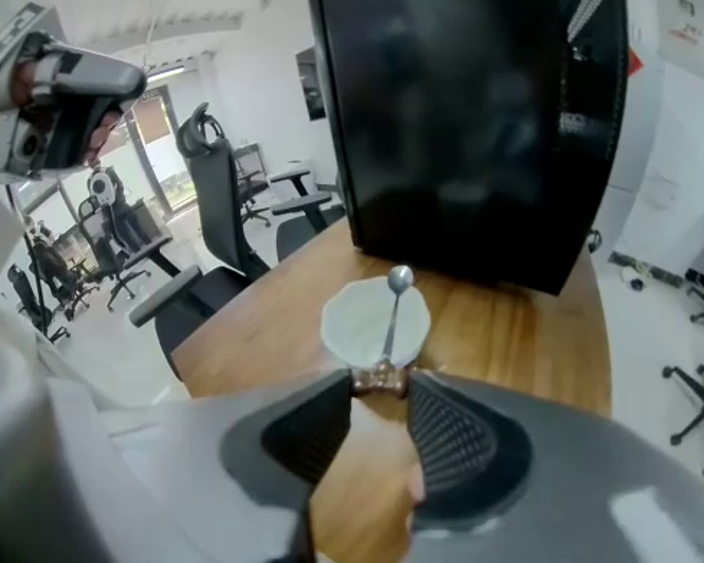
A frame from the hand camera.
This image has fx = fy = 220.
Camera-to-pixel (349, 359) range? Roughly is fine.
18 centimeters

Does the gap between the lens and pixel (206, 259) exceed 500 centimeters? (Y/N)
N

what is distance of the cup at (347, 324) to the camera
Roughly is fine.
24 centimeters

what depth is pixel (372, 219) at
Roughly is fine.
35 centimeters

